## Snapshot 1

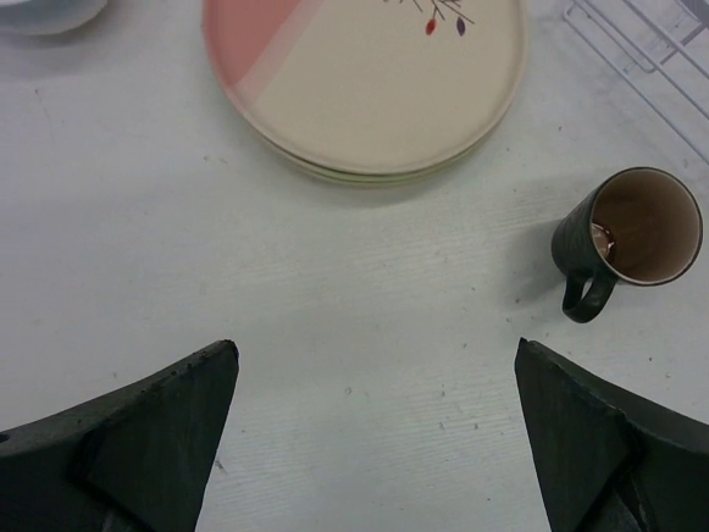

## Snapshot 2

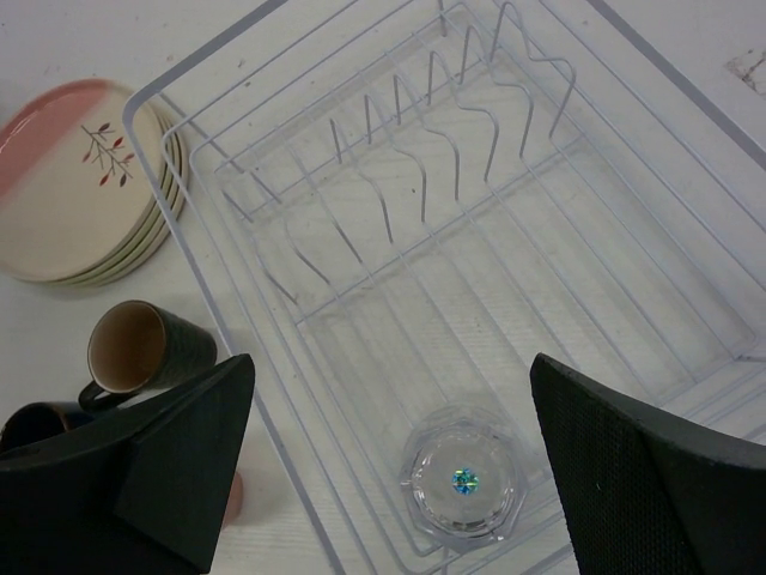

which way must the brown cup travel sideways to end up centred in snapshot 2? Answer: Right
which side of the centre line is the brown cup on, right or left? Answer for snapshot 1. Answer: Right
